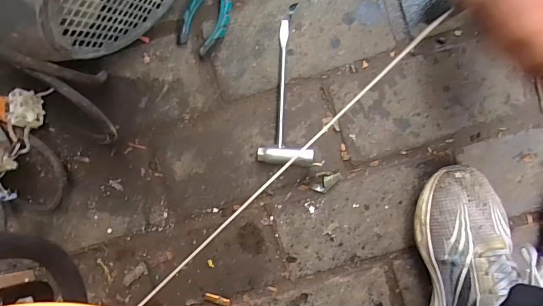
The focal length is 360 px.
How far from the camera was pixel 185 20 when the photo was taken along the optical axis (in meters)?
0.453

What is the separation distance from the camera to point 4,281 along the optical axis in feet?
1.771

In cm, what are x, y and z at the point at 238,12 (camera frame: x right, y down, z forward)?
(-4.1, -17.8, 46.3)

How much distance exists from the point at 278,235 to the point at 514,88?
35.4 centimetres

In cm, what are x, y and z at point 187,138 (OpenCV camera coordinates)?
(-11.2, -2.0, 48.8)

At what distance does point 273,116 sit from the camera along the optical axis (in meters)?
0.473

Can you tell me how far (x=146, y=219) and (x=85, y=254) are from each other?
10.8 cm

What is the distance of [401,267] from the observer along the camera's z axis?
493mm

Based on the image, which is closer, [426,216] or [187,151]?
[426,216]

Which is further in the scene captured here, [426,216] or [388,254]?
[388,254]

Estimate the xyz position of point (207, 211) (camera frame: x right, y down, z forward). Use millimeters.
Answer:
(-88, 81, 499)

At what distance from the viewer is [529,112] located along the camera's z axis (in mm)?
459

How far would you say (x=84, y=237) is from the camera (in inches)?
20.42

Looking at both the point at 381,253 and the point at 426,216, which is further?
the point at 381,253

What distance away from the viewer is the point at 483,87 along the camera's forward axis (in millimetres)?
457

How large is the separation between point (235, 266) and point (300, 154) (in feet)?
0.608

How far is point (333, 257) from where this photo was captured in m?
0.495

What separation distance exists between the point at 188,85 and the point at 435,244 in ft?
1.197

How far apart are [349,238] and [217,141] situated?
0.220 meters

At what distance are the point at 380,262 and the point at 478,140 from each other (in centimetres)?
20.3

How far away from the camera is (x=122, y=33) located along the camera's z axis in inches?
15.62
